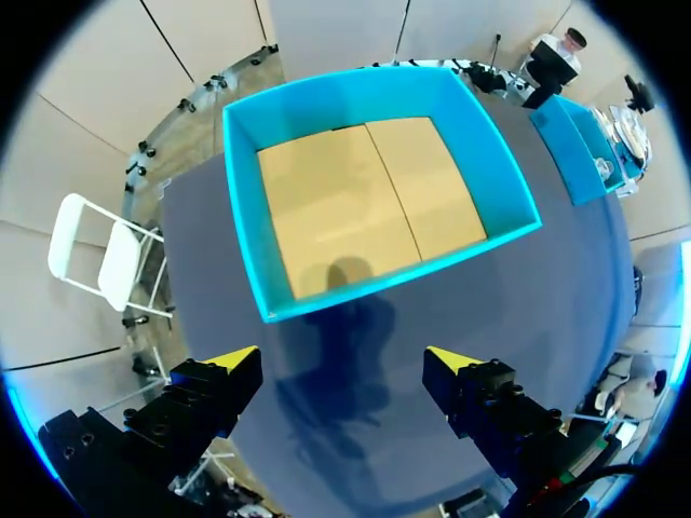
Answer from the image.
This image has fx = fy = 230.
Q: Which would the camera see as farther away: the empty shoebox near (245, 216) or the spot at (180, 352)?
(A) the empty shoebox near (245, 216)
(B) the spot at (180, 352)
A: B
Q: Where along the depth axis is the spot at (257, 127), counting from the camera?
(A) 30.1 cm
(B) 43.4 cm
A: A
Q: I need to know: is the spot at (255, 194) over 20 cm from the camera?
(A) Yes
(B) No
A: A
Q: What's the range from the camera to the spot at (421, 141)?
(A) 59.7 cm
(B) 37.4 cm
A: B
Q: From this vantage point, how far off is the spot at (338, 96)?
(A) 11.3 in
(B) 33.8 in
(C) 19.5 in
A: A
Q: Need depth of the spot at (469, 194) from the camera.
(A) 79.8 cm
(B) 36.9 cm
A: B
